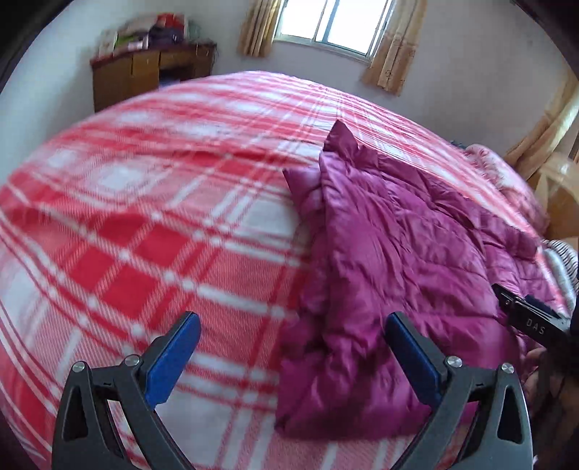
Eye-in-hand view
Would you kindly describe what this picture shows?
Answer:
A gripper is held over a bed with a red and white checked cover, with a bunched-up purple cloth on top and a window with curtains behind.
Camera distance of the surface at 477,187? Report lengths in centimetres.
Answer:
50.1 cm
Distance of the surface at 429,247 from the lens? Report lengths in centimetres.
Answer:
15.8 cm
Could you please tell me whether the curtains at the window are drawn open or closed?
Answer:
Drawn open
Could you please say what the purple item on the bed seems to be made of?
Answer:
Fabric
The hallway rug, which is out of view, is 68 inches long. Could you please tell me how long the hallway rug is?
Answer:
The hallway rug is 68 inches long.
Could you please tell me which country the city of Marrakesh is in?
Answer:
Morocco
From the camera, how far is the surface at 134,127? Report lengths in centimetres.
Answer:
24.4 cm
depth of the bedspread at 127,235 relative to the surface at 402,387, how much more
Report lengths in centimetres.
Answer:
4.5 cm
